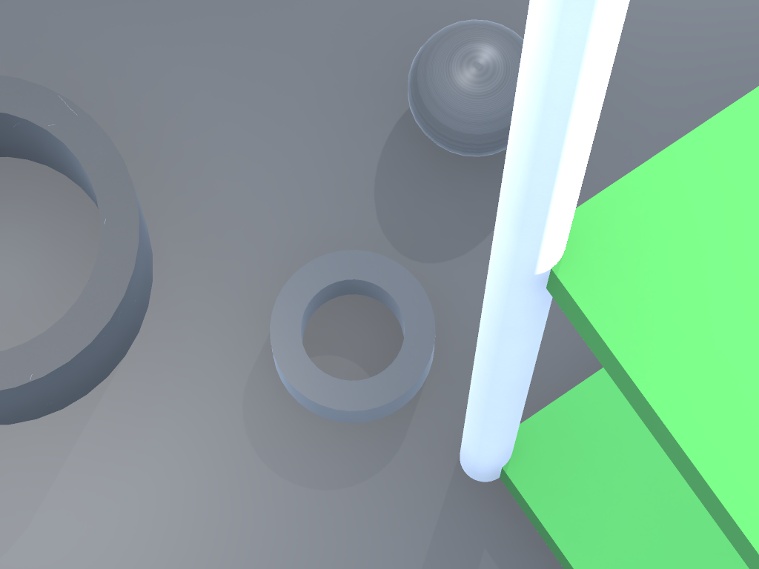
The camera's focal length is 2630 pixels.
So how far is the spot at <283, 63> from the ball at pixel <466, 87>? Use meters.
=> 0.074
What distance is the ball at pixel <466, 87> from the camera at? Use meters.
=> 0.802
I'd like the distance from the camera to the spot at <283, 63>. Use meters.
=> 0.848
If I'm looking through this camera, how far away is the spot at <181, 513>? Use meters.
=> 0.812
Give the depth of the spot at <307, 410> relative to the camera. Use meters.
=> 0.820
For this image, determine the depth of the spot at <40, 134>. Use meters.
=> 0.802
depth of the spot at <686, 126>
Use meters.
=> 0.843
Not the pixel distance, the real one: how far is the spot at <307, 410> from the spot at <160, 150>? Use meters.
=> 0.098
